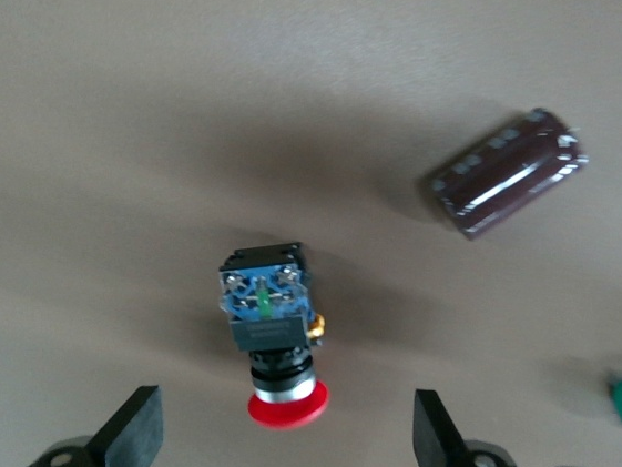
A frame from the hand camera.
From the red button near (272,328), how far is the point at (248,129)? 8.6 cm.
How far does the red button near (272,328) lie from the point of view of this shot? 18.4 cm.
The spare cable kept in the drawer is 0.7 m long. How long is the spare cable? 0.7 m
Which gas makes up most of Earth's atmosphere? Nitrogen
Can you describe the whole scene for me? A push-button switch with a red cap and a blue and black body lies on a plain beige-grey surface, with a shiny dark brown cylinder to its upper right. Two dark gripper fingers come in from the bottom edge, and a bit of something green shows at the right edge. Soft shadows fall across the surface.
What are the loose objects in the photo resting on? A plain beige-grey surface
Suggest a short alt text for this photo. Electrical parts on a plain surface
